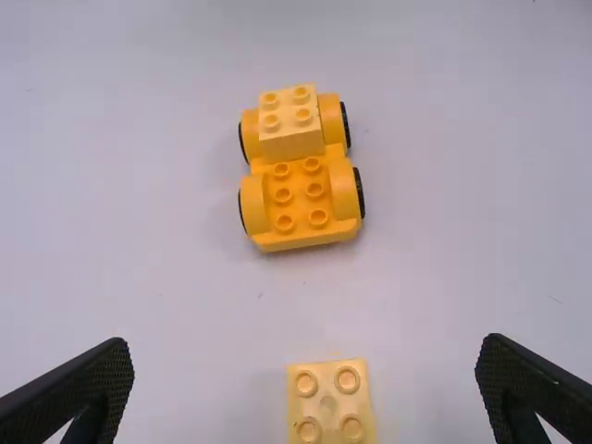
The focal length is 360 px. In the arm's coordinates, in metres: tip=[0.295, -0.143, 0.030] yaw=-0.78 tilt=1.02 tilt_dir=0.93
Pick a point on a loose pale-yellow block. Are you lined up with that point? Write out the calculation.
Loose pale-yellow block: pixel (328, 403)
Spot straight below the gripper: (335, 382)
Error right in the image ≈ -0.004 m
Error up in the image ≈ -0.008 m
Image right, in the arm's axes = (cos(yaw), sin(yaw)) = (cos(-0.78), sin(-0.78)) = (0.711, -0.703)
Image up, in the arm's axes = (-sin(yaw), cos(yaw)) = (0.703, 0.711)
Move = error right × image right + error up × image up = -0.004 × (0.711, -0.703) + (-0.008) × (0.703, 0.711) = (-0.008, -0.003) m
Goal = tip + move = (0.295, -0.143) + (-0.008, -0.003) = (0.287, -0.146) m
Length of the move = √((-0.008)² + (-0.003)²) = 0.009 m
Lined up (within 0.02 m)? 0.009 < 0.02, so yes
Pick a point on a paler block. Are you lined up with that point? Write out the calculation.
Paler block: pixel (291, 139)
Spot straight below the gripper: (335, 382)
Error right in the image ≈ -0.013 m
Error up in the image ≈ 0.108 m
Image right, in the arm's axes = (cos(yaw), sin(yaw)) = (cos(-0.78), sin(-0.78)) = (0.711, -0.703)
Image up, in the arm's axes = (-sin(yaw), cos(yaw)) = (0.703, 0.711)
Move = error right × image right + error up × image up = -0.013 × (0.711, -0.703) + 0.108 × (0.703, 0.711) = (0.067, 0.086) m
Goal = tip + move = (0.295, -0.143) + (0.067, 0.086) = (0.362, -0.057) m
Length of the move = √(0.067² + 0.086²) = 0.109 m
Lined up (within 0.02 m)? 0.109 ≥ 0.02, so no
